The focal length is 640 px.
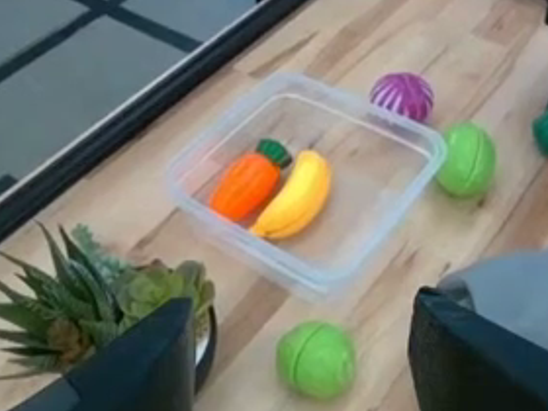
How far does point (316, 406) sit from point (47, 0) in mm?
2305

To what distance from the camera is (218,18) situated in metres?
2.230

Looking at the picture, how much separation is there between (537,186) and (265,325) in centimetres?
26.3

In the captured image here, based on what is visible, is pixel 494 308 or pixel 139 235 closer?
pixel 494 308

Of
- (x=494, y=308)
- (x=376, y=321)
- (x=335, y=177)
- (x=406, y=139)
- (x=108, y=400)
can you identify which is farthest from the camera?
(x=335, y=177)

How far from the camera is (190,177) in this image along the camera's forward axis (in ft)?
1.859

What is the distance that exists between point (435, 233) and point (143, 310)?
0.250 metres

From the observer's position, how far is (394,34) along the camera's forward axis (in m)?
0.699

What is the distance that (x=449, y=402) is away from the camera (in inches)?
3.53

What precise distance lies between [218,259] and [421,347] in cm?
41.2

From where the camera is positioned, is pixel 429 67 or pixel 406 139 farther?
pixel 429 67

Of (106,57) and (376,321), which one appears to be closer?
(376,321)

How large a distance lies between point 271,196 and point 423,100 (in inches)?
6.61

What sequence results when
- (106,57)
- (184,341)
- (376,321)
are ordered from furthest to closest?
(106,57) > (376,321) > (184,341)

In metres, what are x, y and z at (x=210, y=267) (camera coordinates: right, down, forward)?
(-0.051, 0.049, 0.500)

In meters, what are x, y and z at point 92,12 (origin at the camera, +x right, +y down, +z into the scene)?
(-0.665, -0.704, 2.285)

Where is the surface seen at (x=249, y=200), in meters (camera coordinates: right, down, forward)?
(-0.021, -0.004, 0.508)

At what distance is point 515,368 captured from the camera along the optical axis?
0.076m

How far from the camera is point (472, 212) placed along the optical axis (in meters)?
0.530

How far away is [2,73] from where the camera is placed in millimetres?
2069

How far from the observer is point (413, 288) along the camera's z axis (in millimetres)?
483

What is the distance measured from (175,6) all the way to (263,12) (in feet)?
5.588

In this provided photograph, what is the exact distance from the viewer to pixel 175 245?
1.694 feet
